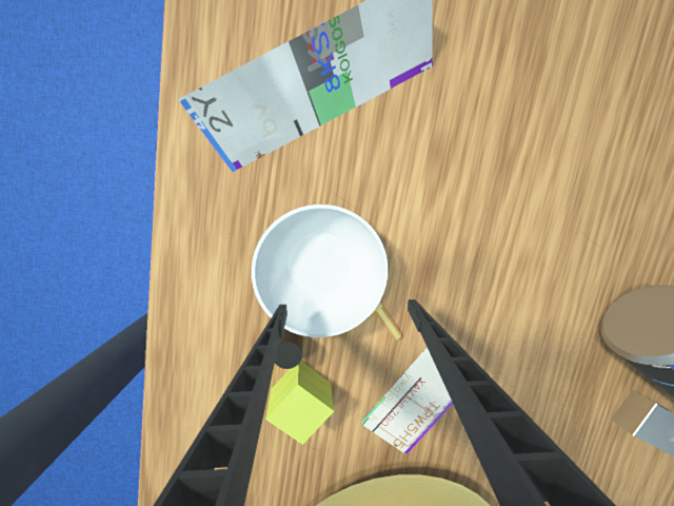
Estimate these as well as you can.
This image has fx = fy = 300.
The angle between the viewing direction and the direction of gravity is 12 degrees.
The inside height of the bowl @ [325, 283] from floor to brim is 2.9 centimetres.
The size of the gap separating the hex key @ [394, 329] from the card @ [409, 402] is 2.7 centimetres.
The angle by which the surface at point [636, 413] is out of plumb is 0 degrees.
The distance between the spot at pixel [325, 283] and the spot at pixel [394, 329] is 6.5 centimetres.
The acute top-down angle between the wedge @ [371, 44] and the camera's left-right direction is 27 degrees.
